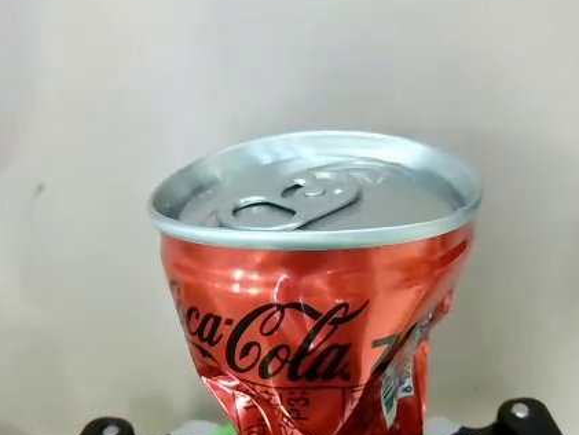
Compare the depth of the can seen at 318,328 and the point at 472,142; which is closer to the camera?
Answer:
the can seen at 318,328
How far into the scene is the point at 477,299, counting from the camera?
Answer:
approx. 5.6 inches
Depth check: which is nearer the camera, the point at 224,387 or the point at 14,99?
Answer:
the point at 224,387
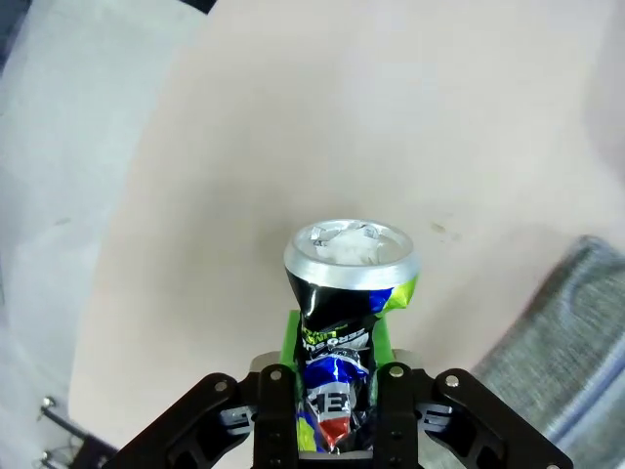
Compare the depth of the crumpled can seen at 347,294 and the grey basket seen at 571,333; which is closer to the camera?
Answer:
the crumpled can
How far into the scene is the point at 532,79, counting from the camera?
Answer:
approx. 6.5 inches
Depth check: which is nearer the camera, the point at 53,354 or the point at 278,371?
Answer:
the point at 278,371
